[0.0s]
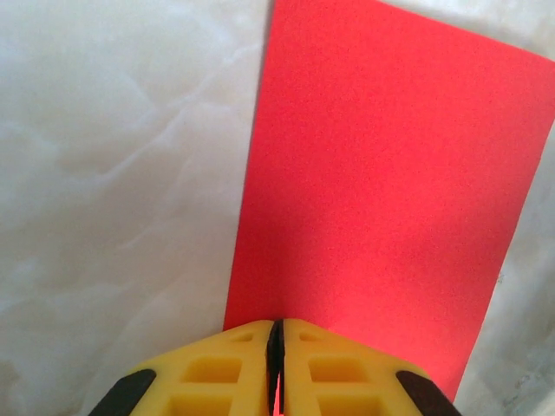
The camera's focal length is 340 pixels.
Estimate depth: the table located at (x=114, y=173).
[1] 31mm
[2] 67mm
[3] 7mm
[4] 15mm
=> [2]
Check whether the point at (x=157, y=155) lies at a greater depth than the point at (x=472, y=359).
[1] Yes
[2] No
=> [2]
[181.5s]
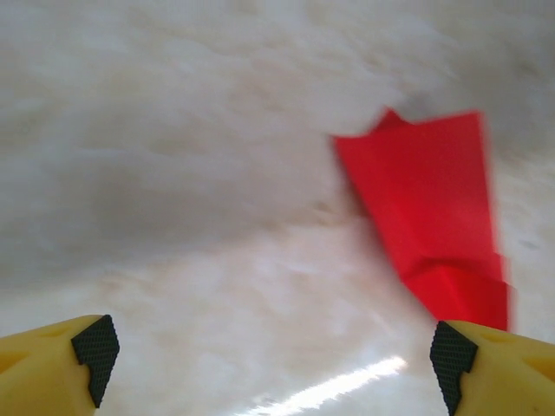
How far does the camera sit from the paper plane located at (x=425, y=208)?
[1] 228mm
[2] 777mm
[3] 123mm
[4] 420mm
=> [1]
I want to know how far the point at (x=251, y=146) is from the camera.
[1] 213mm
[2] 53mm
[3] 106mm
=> [1]
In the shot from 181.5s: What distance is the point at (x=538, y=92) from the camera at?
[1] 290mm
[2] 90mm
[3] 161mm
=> [1]
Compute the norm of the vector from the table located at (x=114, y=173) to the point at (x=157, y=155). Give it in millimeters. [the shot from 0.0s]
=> 9mm
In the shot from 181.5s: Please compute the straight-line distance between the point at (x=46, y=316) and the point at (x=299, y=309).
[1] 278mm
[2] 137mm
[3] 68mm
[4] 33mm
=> [2]
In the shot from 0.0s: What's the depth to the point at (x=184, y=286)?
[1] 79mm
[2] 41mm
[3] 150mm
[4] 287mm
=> [1]
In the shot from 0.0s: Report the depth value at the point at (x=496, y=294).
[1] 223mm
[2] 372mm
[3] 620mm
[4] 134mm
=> [4]
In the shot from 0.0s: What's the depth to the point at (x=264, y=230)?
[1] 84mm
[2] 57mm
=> [1]
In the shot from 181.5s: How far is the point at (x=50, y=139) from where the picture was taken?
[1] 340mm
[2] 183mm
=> [2]
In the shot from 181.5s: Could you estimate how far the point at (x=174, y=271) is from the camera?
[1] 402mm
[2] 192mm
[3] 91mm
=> [2]
